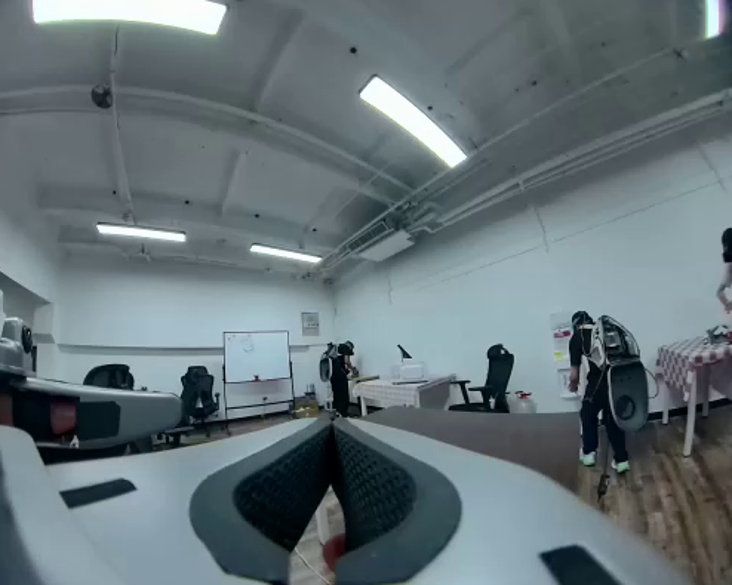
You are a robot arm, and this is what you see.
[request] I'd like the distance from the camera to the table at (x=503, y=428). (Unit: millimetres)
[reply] ~848 millimetres
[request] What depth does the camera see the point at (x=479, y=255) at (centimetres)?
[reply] ~298.1 centimetres
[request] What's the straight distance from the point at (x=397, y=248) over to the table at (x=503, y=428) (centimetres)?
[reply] ~315.4 centimetres
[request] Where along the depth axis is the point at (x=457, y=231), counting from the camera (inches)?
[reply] ~128.3 inches
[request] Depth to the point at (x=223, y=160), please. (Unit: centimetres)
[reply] ~209.7 centimetres
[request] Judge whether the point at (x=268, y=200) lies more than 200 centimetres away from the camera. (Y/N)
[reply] Y
